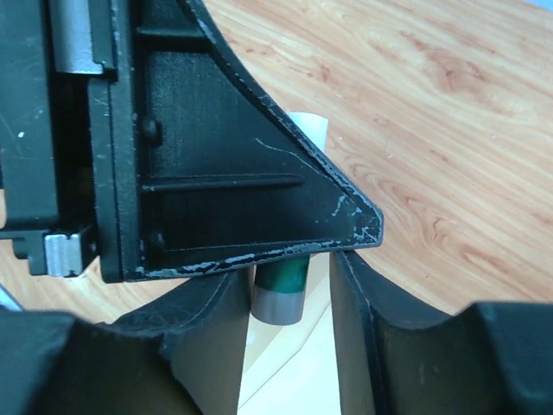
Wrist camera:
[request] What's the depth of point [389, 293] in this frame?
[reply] Maybe 90 millimetres.
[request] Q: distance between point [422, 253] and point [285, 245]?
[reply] Somewhere around 333 millimetres.
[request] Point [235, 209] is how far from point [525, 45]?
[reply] Roughly 530 millimetres in a straight line.
